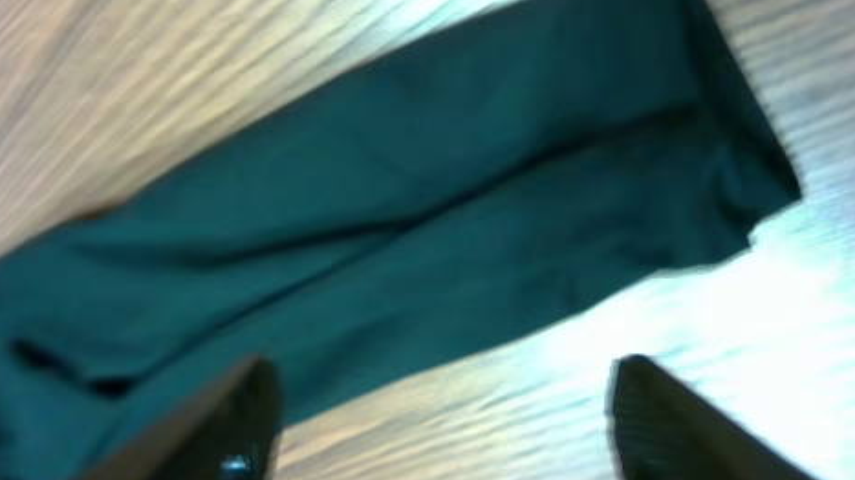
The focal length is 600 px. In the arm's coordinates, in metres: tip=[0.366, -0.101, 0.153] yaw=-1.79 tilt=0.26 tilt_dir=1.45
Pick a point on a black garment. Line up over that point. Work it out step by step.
Black garment: at (541, 160)
Where the gripper would land: (550, 81)
Error right in the image ≈ -0.001 m
Error up in the image ≈ -0.035 m
Image right, in the arm's axes = (cos(yaw), sin(yaw)) = (cos(-1.79), sin(-1.79)) = (-0.217, -0.976)
Image up, in the arm's axes = (-sin(yaw), cos(yaw)) = (0.976, -0.217)
Move = error right * image right + error up * image up = -0.001 * (-0.217, -0.976) + (-0.035) * (0.976, -0.217) = (-0.034, 0.009) m
New position = tip + move = (0.366, -0.101) + (-0.034, 0.009) = (0.332, -0.092) m
Distance to move = sqrt((-0.034)^2 + 0.009^2) = 0.035 m
Already lined up (within 0.02 m)? 0.035 >= 0.02, so no
